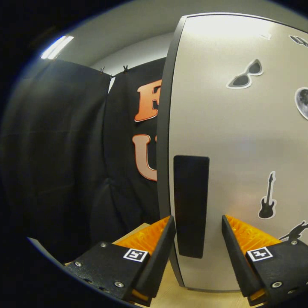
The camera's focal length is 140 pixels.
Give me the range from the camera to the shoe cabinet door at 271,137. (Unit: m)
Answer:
0.092m
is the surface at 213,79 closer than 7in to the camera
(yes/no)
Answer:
Yes
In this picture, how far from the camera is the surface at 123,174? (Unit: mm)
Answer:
964mm
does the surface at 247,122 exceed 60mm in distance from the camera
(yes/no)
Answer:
Yes
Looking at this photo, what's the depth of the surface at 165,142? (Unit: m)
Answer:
0.143m
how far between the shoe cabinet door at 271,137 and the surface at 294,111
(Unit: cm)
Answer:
4.2cm
